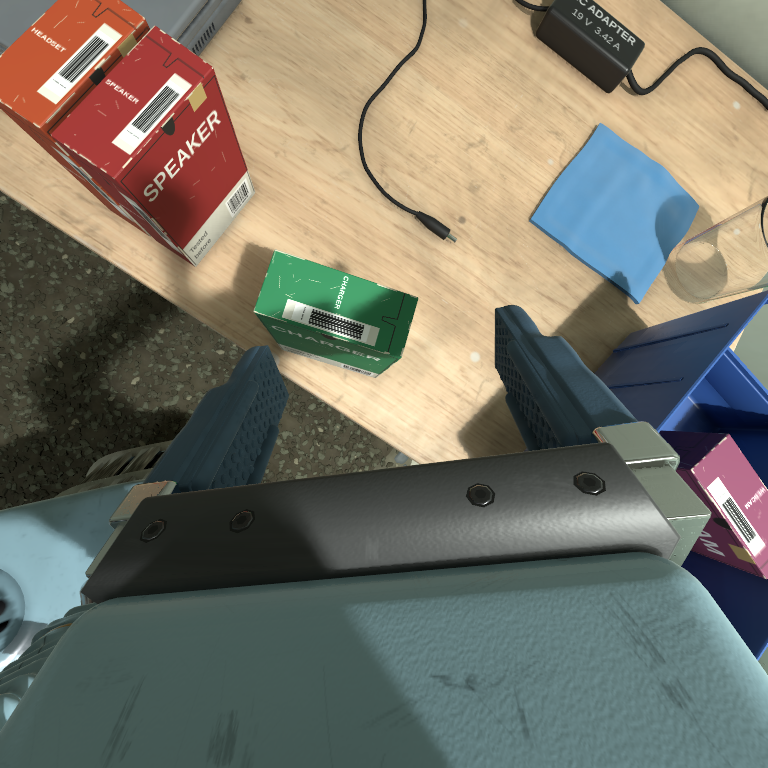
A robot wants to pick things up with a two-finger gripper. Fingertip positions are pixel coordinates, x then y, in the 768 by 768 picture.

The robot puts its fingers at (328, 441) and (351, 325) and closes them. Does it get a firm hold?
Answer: No

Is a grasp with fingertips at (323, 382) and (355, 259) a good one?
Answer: Yes

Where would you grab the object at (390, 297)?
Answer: [[313, 378], [361, 261]]

